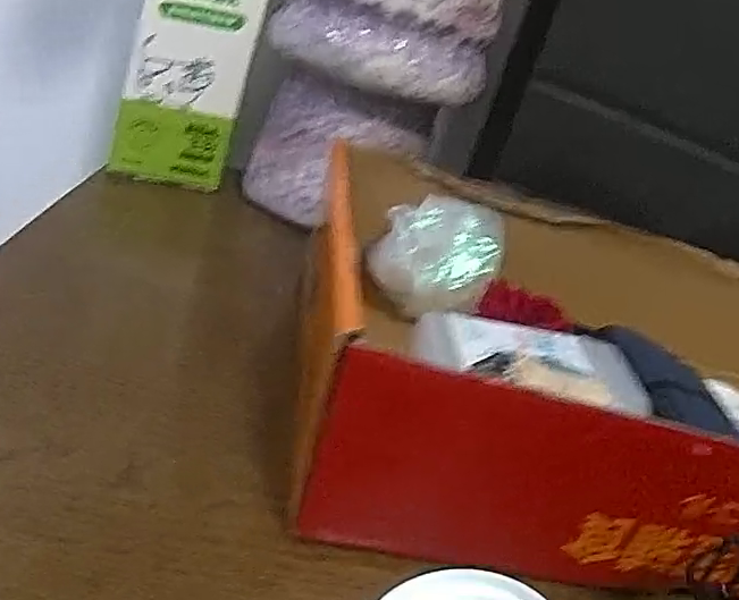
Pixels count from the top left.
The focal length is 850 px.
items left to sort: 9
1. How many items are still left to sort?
9 items
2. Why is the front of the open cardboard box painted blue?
The front of the box is actually red, not blue.
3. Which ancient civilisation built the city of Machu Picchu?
Machu Picchu was built by the Inca.
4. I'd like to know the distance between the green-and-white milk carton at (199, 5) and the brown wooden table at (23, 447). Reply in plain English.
The straight-line distance between the green-and-white milk carton at (199, 5) and the brown wooden table at (23, 447) is 12.2 inches.
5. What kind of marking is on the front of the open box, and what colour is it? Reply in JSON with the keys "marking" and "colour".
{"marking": "printed characters", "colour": "orange"}
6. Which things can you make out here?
An open cardboard box with items inside, a green-and-white carton, shiny purplish bundles, a white rim and a brown wooden surface.
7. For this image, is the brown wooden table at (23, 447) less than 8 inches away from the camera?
No.
